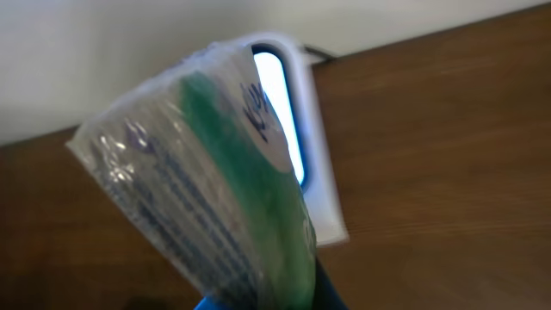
Prompt: point (21, 142) vs point (64, 72), which is further away
(A) point (21, 142) (B) point (64, 72)
Response: (A) point (21, 142)

Prompt: Point (519, 89) and point (266, 71): distance?
(A) 30cm (B) 9cm (C) 17cm (D) 55cm
Response: (C) 17cm

Prompt: how far is it point (21, 142) to point (517, 97)
(A) 49cm (B) 70cm
Response: (A) 49cm

Prompt: I'd like the distance from the camera to point (275, 76).
(A) 54cm (B) 28cm (C) 105cm (D) 14cm
Response: (D) 14cm

Prompt: Depth to point (517, 97), please.
(A) 40cm (B) 87cm (C) 18cm
Response: (C) 18cm

Prompt: Guess how far point (472, 297) is from the lens.
(A) 4cm (B) 16cm (C) 7cm
Response: (B) 16cm

Prompt: quick q: point (266, 71) farther from cam than point (519, 89)?
(A) No (B) Yes
Response: (A) No

Prompt: how far is it point (472, 297) to point (64, 72)
(A) 34cm (B) 22cm
Response: (A) 34cm

